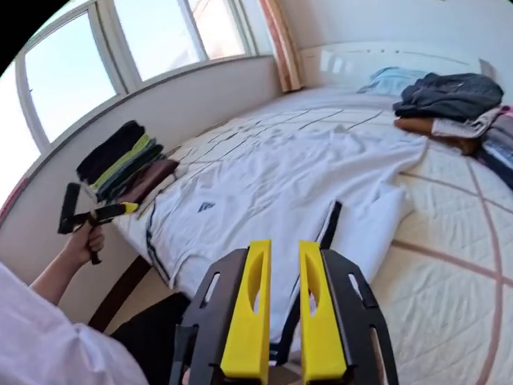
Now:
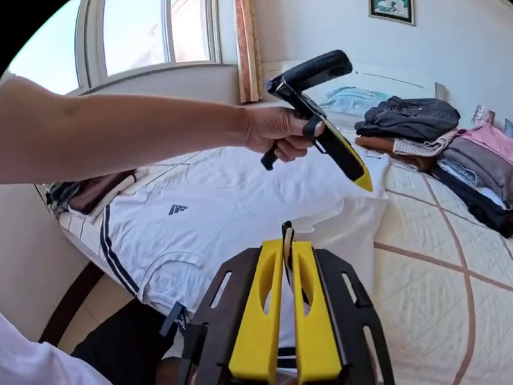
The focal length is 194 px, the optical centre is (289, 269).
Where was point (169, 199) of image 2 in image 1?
[200, 196]
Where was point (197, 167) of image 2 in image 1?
[230, 163]
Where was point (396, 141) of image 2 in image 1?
[436, 121]
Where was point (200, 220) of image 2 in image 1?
[222, 216]
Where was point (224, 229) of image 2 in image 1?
[241, 225]
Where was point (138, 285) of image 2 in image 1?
[169, 276]
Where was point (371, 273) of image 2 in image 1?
[380, 275]
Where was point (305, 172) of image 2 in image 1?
[330, 162]
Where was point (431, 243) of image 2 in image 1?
[461, 240]
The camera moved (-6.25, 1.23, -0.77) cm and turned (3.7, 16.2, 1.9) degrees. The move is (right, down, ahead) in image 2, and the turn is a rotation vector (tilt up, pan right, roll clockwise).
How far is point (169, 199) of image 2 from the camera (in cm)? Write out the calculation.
Same point in image 1: (200, 196)
Lens distortion: too large to triangulate
Estimated depth ~ 33.4 cm
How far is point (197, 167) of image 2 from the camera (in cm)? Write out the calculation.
Same point in image 1: (230, 163)
Lens distortion: too large to triangulate
Estimated depth ~ 43.6 cm
